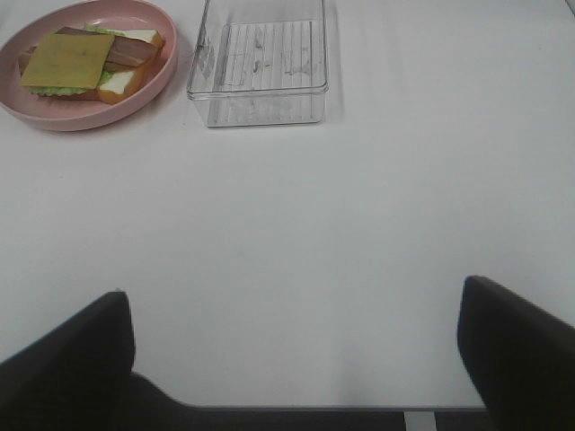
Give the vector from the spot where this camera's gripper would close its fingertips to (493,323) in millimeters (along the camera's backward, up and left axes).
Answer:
(18, 3, -46)

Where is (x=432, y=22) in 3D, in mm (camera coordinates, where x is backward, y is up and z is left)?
(-510, 198, -162)

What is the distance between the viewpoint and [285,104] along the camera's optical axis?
0.416 m

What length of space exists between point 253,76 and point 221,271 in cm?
23.2

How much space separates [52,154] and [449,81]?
0.401 meters

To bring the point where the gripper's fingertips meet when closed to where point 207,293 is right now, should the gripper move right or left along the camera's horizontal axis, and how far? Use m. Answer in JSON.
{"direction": "left", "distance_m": 0.063}

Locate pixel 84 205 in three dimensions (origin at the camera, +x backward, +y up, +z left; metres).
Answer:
(-0.406, -0.005, 0.183)

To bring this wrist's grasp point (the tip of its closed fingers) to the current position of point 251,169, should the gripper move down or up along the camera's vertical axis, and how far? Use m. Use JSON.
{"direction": "up", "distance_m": 0.059}

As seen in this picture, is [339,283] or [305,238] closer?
[339,283]

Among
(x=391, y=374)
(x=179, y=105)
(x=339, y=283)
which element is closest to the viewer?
(x=391, y=374)

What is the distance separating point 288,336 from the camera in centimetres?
32.5

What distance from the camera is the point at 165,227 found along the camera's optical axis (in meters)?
0.386

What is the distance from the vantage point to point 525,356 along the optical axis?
0.091 metres

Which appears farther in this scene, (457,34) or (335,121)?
(457,34)

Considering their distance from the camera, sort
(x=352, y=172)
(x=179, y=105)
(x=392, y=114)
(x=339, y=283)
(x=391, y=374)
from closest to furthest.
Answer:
(x=391, y=374) → (x=339, y=283) → (x=352, y=172) → (x=392, y=114) → (x=179, y=105)

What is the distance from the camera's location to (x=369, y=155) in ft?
1.346

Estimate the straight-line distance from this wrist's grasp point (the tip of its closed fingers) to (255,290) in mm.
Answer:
231

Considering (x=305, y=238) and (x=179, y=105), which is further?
(x=179, y=105)

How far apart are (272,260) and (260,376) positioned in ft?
0.287

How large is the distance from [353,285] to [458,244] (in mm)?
89

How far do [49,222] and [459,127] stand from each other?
37.9 centimetres

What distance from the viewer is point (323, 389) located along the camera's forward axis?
0.303 meters

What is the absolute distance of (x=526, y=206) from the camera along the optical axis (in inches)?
14.45

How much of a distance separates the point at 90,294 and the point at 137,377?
80 mm

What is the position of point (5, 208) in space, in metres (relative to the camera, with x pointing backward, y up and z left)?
(-0.411, -0.009, 0.255)

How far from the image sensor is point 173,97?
0.479 metres

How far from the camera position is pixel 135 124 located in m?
0.460
